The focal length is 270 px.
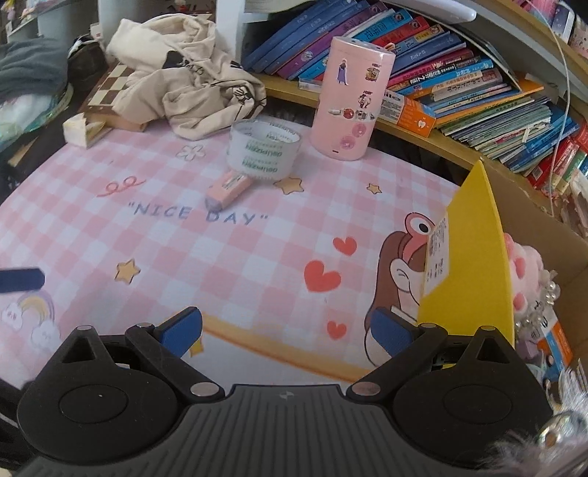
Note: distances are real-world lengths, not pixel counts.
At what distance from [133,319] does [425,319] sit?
0.248 m

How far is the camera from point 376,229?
0.293 metres

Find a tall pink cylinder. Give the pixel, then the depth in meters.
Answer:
[351,99], 0.296 meters

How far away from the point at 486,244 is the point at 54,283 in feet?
1.231

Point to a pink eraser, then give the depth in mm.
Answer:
[227, 190], 278 mm

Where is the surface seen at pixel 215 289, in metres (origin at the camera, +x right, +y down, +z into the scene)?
(-0.059, 0.038, 0.226)

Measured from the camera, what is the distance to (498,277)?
0.415ft

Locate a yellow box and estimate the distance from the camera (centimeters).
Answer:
[474, 268], 16.2 centimeters

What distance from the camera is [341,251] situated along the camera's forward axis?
0.880 feet

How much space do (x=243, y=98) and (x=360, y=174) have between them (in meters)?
0.207

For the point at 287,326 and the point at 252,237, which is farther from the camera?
the point at 252,237

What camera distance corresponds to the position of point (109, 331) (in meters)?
0.186

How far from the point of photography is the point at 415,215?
12.58 inches

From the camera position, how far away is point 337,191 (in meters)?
0.325

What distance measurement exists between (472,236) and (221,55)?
1.372ft

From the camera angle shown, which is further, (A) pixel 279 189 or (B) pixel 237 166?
(A) pixel 279 189

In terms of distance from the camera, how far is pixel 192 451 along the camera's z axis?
3.5cm

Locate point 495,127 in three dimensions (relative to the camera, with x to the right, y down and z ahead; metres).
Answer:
(0.383, -0.215, 0.355)

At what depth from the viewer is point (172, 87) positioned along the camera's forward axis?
0.331 m

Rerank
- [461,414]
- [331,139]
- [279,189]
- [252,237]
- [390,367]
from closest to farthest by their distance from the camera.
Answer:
[461,414] < [390,367] < [252,237] < [279,189] < [331,139]
